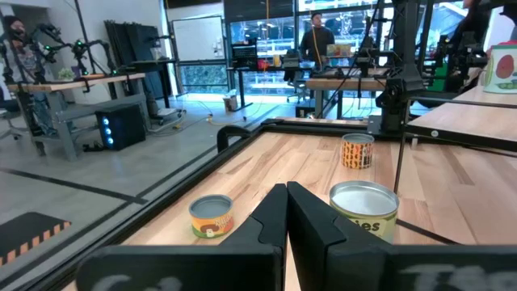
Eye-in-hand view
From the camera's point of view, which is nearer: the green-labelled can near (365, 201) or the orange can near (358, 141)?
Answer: The green-labelled can.
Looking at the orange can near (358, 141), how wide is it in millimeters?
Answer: About 61 millimetres.
